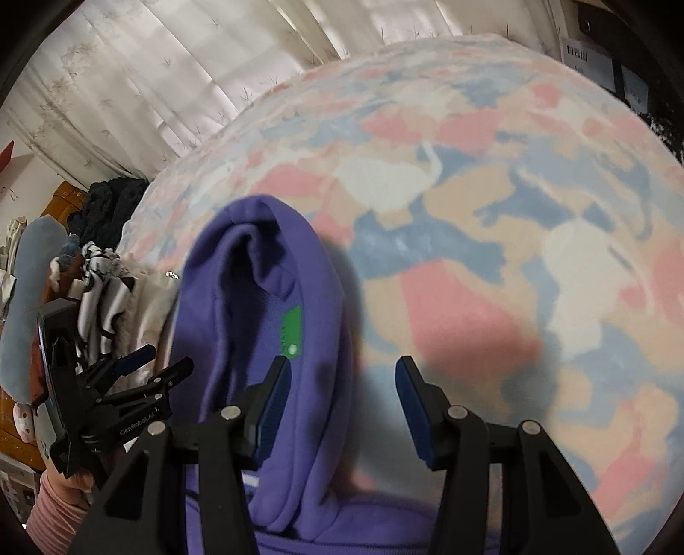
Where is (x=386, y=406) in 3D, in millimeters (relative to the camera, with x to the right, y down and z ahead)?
(29, 77, 165)

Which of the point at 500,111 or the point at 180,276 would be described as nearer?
the point at 500,111

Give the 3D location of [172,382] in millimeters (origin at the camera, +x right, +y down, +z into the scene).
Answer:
(-146, 76, 180)

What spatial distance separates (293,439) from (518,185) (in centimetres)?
27.6

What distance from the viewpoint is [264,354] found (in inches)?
8.41

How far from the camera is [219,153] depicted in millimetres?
559

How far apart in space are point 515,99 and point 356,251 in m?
0.317

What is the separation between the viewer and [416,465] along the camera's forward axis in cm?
13.9

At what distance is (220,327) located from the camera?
202mm

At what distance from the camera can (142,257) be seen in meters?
0.486

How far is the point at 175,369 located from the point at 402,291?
0.206m

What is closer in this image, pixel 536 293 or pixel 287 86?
pixel 536 293

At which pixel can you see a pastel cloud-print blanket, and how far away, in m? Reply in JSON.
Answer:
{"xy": [492, 222], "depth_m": 0.184}

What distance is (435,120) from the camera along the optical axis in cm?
26.2

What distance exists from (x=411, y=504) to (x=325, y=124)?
0.488 metres

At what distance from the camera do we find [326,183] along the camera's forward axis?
0.290 metres

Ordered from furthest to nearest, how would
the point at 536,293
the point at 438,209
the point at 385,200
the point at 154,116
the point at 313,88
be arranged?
the point at 154,116
the point at 313,88
the point at 385,200
the point at 438,209
the point at 536,293

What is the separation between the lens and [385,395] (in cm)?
16.8
